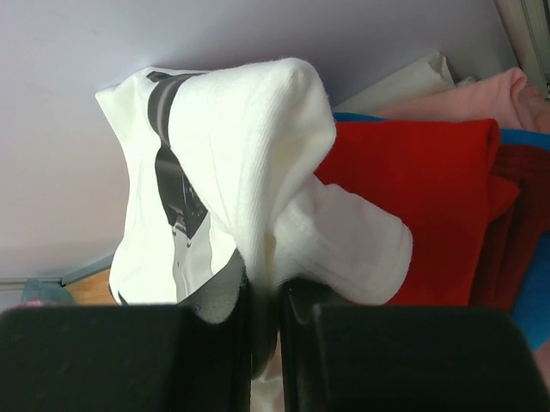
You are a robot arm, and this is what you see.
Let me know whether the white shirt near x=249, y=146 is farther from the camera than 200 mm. nope
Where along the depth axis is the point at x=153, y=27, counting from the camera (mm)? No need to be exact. 178 mm
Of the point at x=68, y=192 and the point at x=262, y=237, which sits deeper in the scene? the point at x=68, y=192
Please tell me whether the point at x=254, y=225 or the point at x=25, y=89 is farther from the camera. the point at x=25, y=89
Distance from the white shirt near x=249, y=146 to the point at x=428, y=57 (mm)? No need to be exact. 165 mm
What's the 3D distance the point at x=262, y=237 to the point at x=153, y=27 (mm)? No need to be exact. 147 mm
